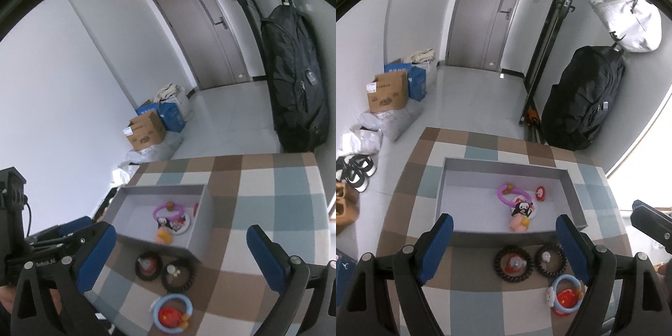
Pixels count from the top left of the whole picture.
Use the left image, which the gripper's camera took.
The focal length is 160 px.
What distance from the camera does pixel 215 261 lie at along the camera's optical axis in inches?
7.13

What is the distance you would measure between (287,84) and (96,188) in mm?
1194

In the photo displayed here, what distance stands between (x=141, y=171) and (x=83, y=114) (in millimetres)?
866

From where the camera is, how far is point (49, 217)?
0.772m

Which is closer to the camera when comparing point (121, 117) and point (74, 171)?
point (74, 171)

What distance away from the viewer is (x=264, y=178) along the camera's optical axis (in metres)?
0.238

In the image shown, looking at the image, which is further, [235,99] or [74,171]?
[235,99]

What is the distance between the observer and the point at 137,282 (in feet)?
0.664

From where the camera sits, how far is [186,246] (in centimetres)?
15.5

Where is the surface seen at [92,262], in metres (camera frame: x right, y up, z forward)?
(-0.042, -0.050, 0.068)

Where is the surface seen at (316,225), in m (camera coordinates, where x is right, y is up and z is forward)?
(0.197, -0.074, 0.133)

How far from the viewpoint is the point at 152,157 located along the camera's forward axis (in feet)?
3.801

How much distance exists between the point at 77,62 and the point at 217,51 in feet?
6.025

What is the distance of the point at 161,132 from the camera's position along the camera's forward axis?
121.4 cm

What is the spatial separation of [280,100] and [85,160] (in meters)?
1.124

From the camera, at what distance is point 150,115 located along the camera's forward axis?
1143 mm

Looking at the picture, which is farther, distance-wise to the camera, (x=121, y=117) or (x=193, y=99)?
(x=193, y=99)
